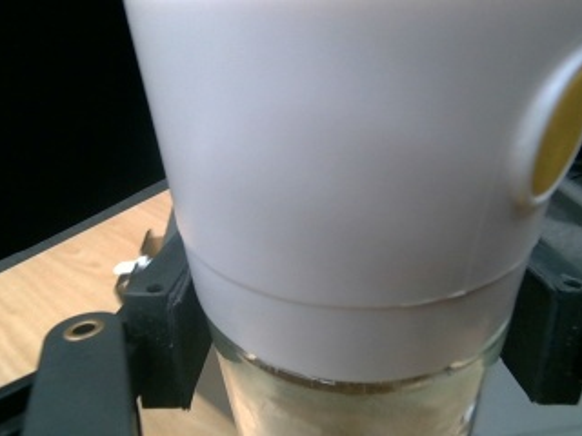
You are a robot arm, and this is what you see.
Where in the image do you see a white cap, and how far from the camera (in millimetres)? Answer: x=361, y=155, 42 mm
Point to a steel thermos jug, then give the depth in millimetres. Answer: not in view
